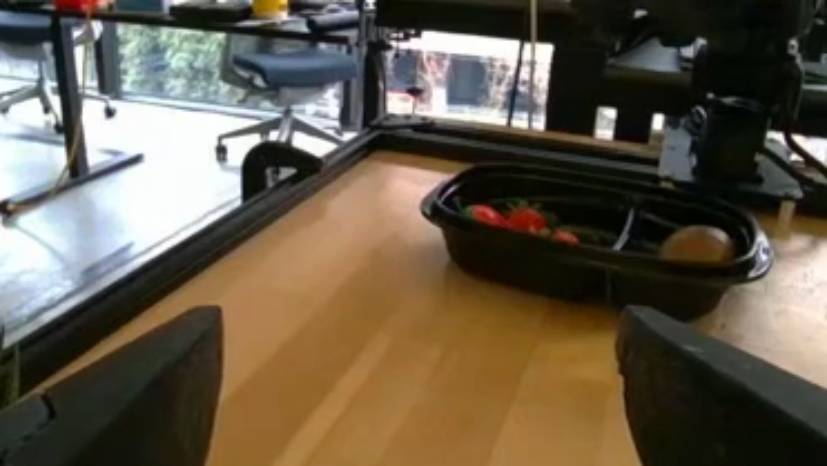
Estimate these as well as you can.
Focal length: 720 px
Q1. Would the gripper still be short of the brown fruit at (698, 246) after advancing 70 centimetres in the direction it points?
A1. no

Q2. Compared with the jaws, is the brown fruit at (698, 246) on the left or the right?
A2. right

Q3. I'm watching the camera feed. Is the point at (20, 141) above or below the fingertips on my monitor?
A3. above

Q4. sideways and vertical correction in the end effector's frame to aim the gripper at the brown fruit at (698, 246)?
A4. right: 22.0 centimetres; down: 13.2 centimetres

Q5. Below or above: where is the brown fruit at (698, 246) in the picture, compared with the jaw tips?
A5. above

